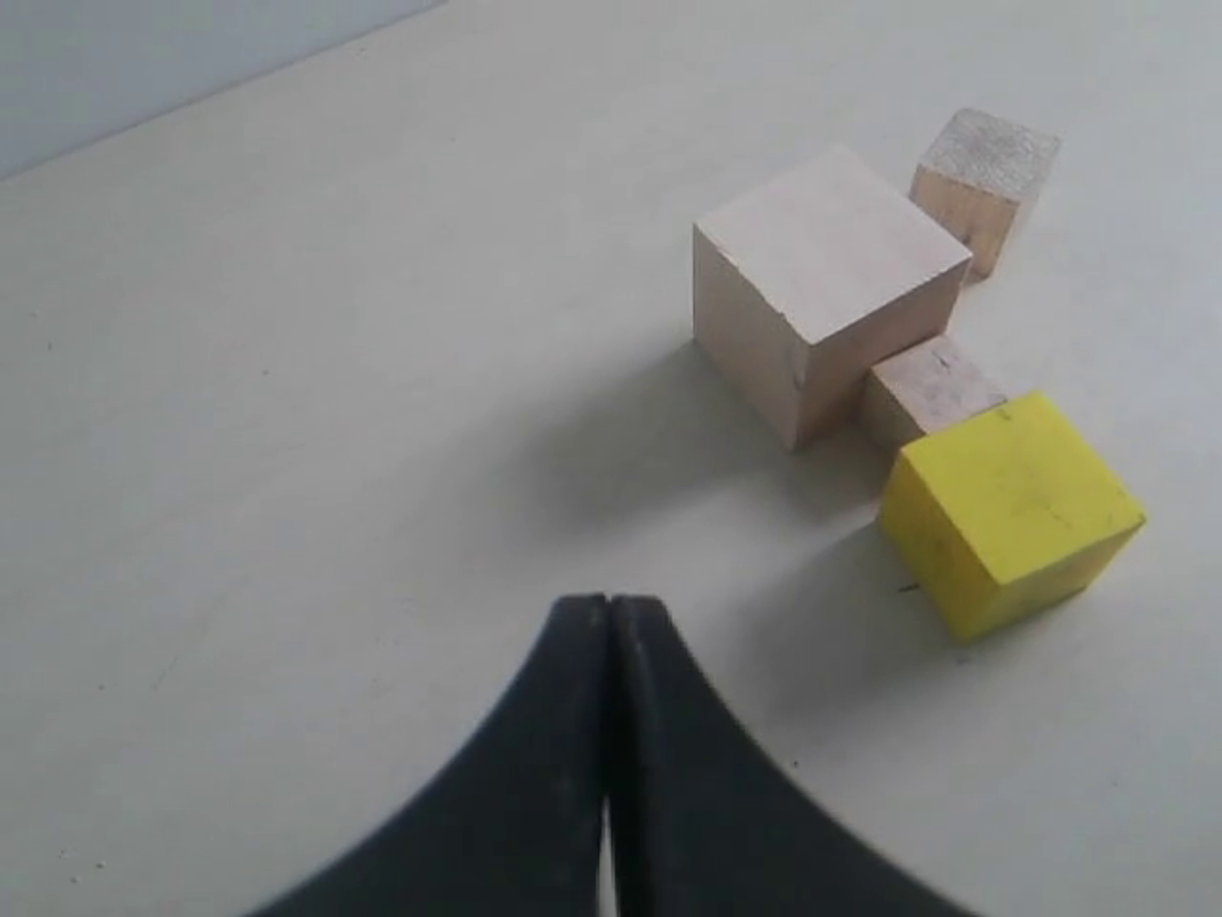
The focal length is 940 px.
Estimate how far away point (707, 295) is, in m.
0.41
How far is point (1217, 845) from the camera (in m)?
0.32
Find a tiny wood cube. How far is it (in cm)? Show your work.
Position in the image: (982, 172)
Edges: (929, 151), (1027, 213)
Size in pixels = sqrt((1027 - 929)**2 + (213 - 151)**2) = 116 px
True size ~ 5.3 cm
Depth = focal length * true size / size in pixels = 940 * 5.3 / 116 = 42.9 cm
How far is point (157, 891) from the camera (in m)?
0.34
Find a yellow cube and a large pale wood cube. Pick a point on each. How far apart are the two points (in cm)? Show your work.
Yellow cube: pixel (1007, 514), depth ~ 33.0 cm
Large pale wood cube: pixel (825, 272), depth ~ 36.8 cm
Difference across the image ~ 10.5 cm
Depth difference = 36.8 - 33.0 = 3.8 cm
Total distance = sqrt(difference across the image**2 + depth difference**2) = sqrt(10.5**2 + 3.8**2) = 11.2 cm
